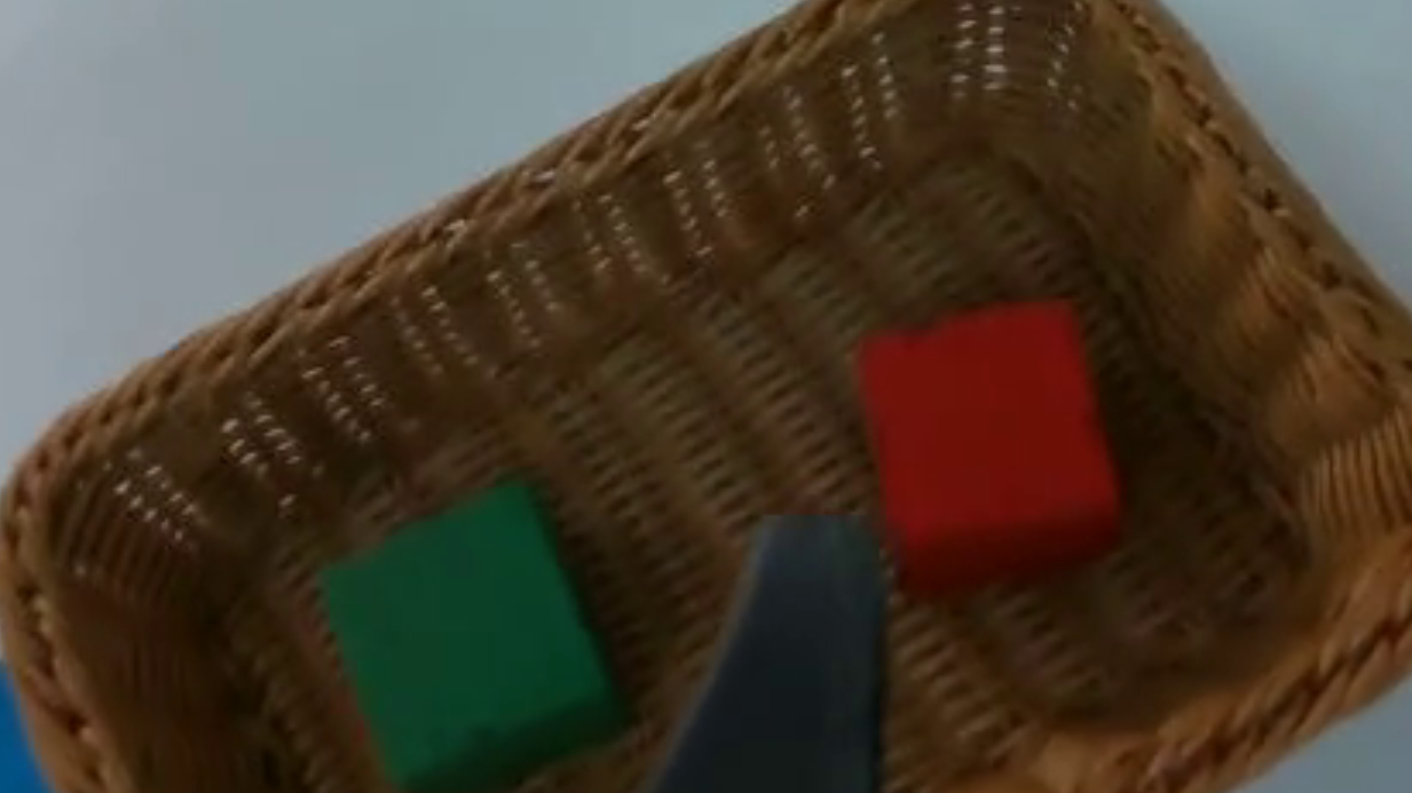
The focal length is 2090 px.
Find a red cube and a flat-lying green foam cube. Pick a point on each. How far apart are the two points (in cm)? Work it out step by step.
Red cube: at (994, 465), depth ≈ 45.0 cm
Flat-lying green foam cube: at (475, 671), depth ≈ 43.9 cm
Offset in the image plane ≈ 11.7 cm
Depth offset = 45.0 - 43.9 = 1.1 cm
Total distance = √(offset in the image plane² + depth offset²) = √(11.7² + 1.1²) = 11.8 cm
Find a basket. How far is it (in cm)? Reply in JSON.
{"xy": [626, 320], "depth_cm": 52.1}
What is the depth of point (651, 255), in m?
0.514
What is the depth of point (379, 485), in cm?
51.2
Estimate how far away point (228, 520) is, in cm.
50.0
